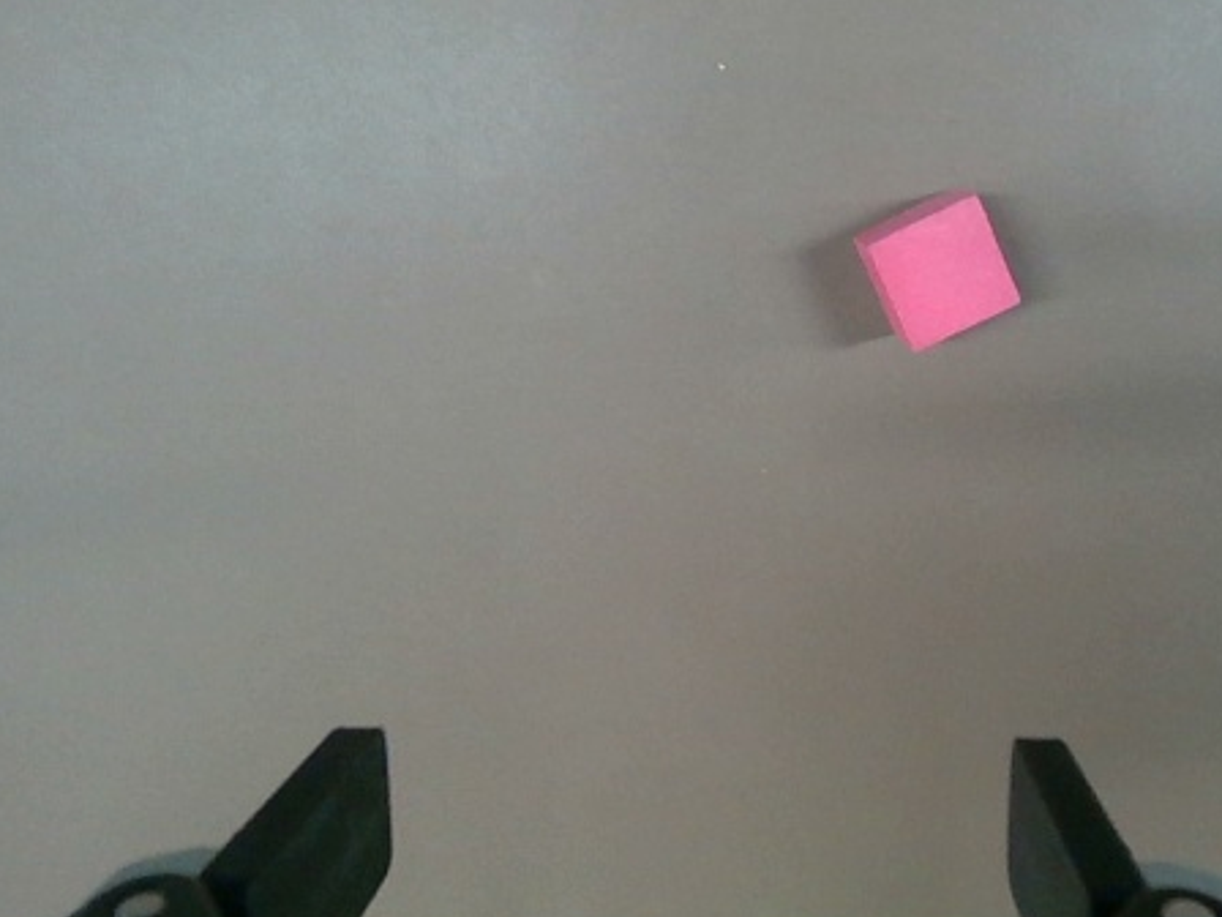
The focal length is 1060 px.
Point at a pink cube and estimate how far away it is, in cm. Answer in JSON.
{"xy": [936, 268], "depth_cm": 51.9}
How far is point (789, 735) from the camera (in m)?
0.637
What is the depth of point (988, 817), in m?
0.654
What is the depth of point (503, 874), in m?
0.654
